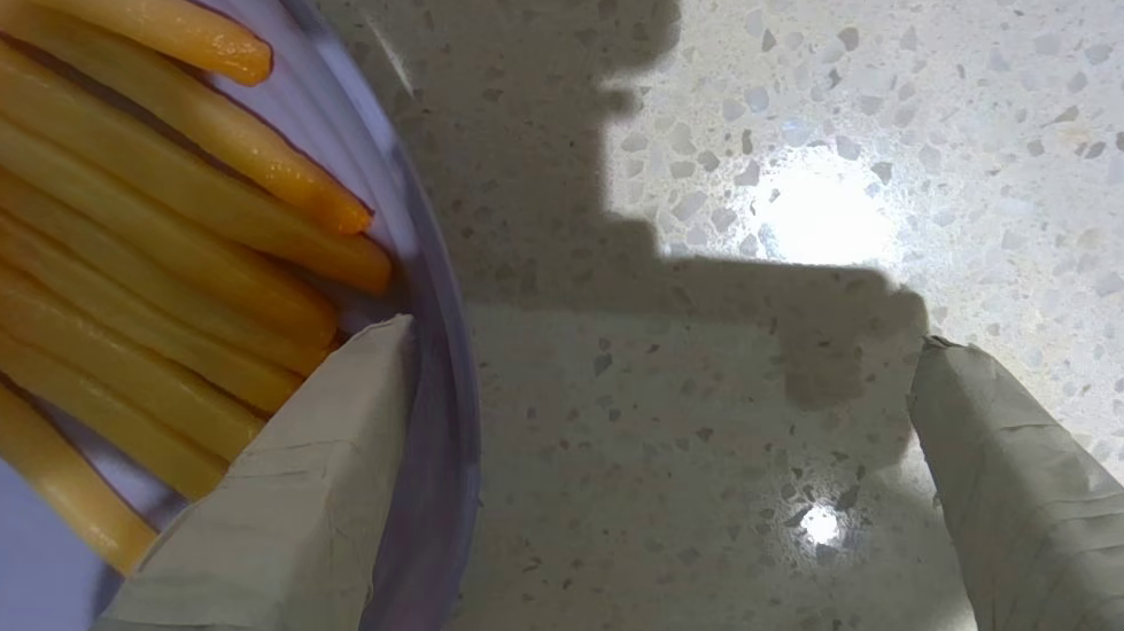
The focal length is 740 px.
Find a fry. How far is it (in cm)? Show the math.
Location: (16, 431)
Opposite edges: (2, 458), (42, 417)
Apparent span = √((42 − 2)² + (458 − 417)²) = 57 px
Physical span ≈ 1.1 cm
Depth = focal length × physical span / apparent span = 740 × 1.1 / 57 = 14.3 cm
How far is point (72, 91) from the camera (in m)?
0.134
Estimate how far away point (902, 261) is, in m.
0.136
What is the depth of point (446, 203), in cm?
14.1
